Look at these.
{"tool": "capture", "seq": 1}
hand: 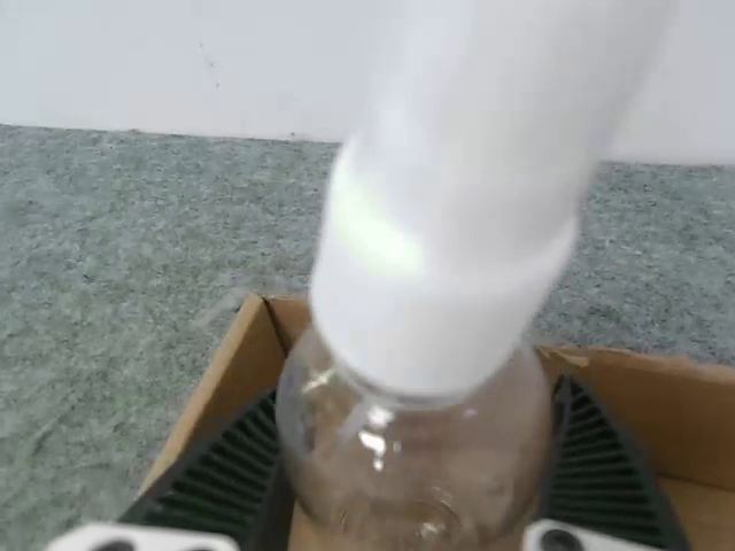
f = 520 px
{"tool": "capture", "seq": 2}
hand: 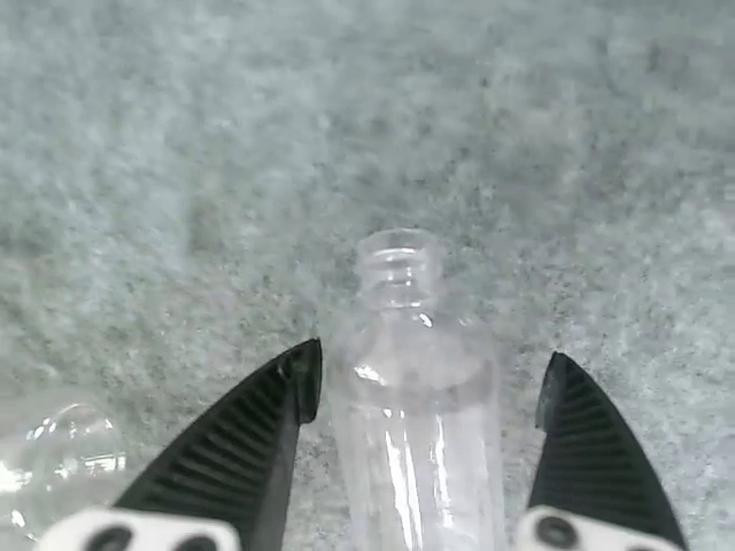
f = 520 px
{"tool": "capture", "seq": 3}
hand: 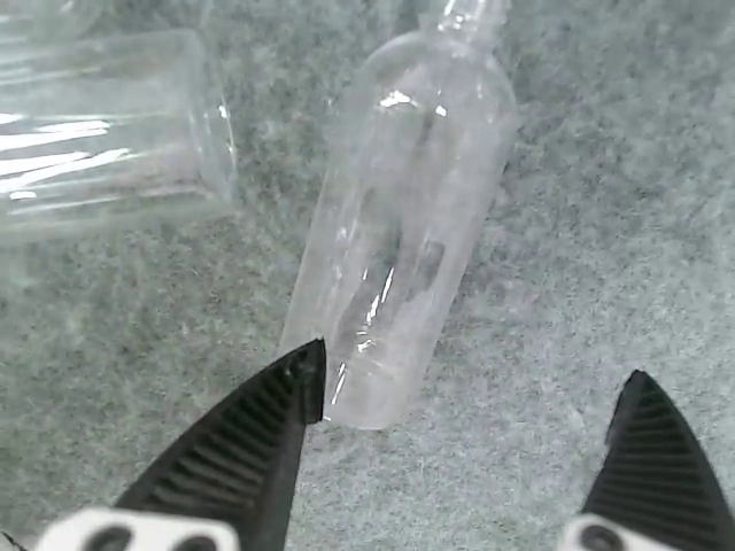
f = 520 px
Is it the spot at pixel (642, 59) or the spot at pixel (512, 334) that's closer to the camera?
the spot at pixel (642, 59)
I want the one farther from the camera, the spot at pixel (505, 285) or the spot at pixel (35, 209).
the spot at pixel (505, 285)
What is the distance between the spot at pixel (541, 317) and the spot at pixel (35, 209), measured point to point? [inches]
~6.2 inches
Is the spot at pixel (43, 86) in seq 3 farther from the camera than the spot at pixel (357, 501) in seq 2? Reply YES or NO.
NO
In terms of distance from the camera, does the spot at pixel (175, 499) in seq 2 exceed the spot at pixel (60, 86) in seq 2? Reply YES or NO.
NO
